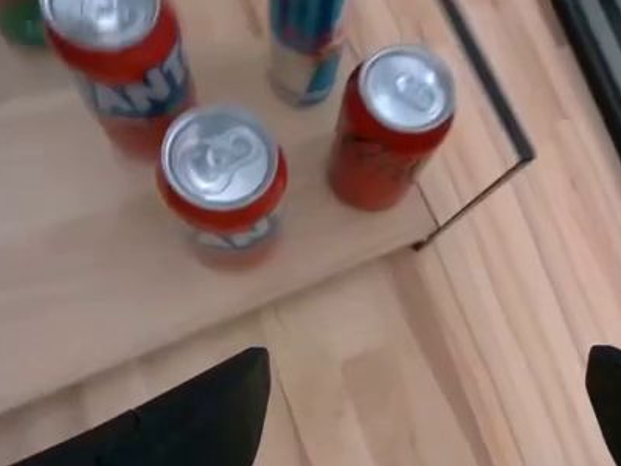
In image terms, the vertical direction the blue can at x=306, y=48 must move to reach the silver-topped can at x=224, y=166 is down.
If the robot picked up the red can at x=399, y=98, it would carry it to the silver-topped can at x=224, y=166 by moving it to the left in the frame.
